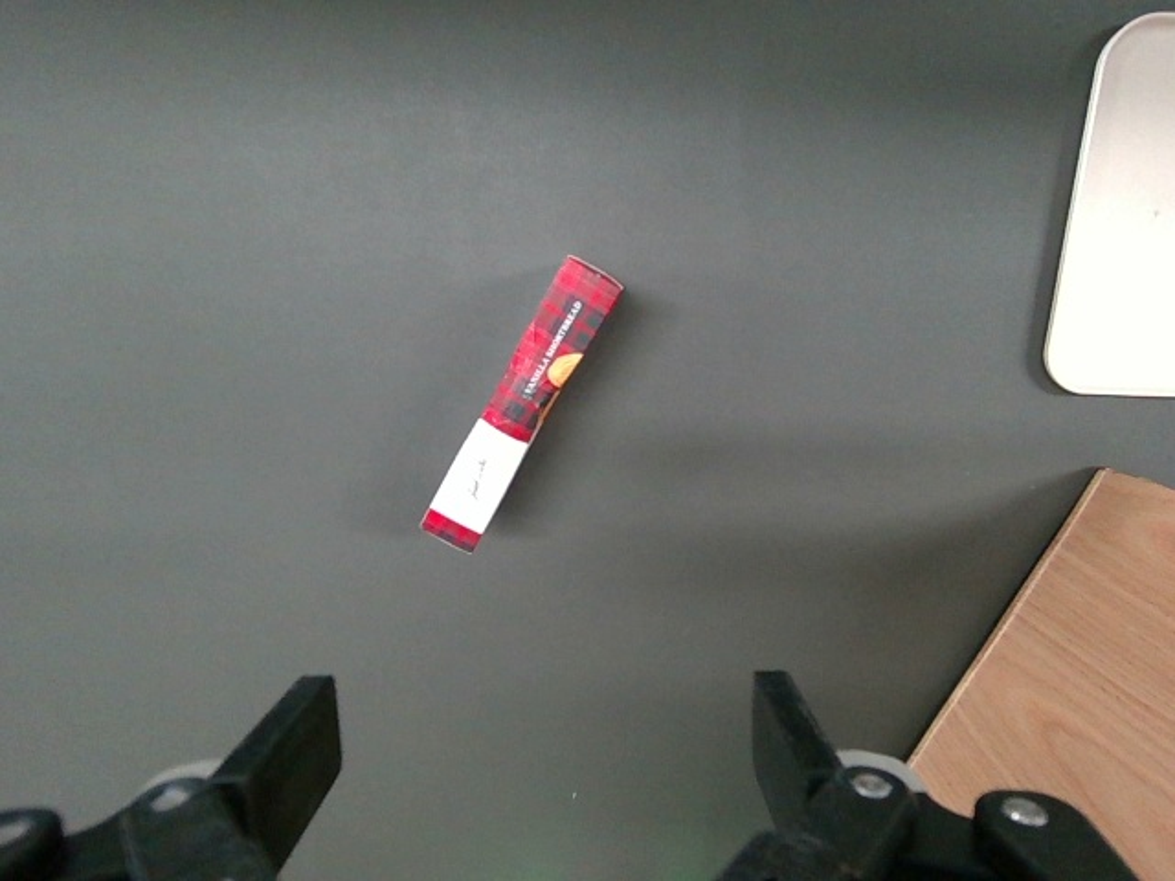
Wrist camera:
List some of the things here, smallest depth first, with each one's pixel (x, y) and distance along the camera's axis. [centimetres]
red plaid box: [581, 296], 46.9 cm
wooden board: [1071, 696], 52.2 cm
white tray: [1111, 329], 55.7 cm

